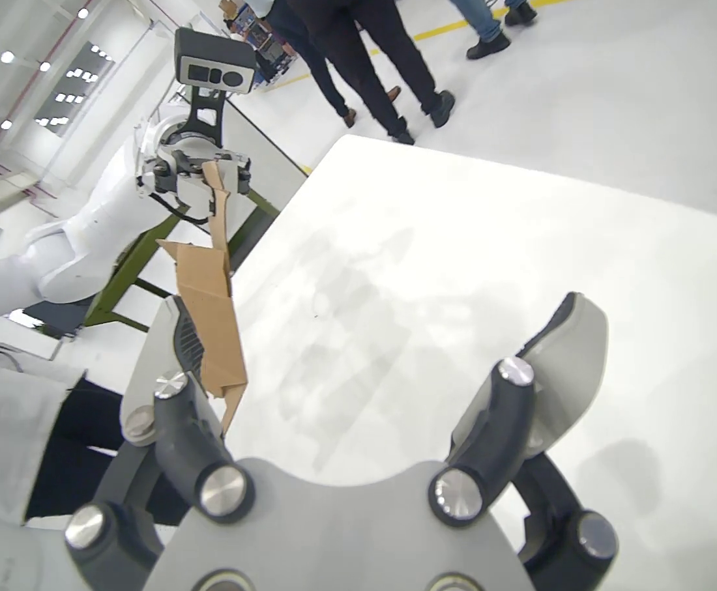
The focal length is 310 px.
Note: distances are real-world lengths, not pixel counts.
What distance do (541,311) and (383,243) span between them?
0.783ft

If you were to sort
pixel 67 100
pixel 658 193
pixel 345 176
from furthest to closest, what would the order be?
pixel 67 100 → pixel 658 193 → pixel 345 176

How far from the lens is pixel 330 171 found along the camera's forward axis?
67.5 cm

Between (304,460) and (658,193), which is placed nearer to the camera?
(304,460)

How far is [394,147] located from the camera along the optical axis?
53.6 centimetres

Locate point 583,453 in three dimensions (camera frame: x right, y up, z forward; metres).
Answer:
(0.150, -0.105, 0.204)

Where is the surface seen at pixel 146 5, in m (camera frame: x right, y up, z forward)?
(-3.440, 4.660, 4.232)

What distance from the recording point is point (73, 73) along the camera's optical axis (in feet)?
13.896

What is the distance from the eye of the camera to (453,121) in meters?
1.529

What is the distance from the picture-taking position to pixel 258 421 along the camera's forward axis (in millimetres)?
463

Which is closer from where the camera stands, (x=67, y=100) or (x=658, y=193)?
(x=658, y=193)

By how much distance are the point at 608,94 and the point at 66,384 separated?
1.891 m

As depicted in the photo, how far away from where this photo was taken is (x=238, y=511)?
0.055 metres

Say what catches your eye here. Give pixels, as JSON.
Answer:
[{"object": "carton", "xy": [210, 313]}]

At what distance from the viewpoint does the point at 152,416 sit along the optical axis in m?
0.078

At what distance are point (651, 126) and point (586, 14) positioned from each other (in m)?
0.885

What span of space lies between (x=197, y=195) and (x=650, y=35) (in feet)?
5.494

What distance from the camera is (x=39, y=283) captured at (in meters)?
0.408
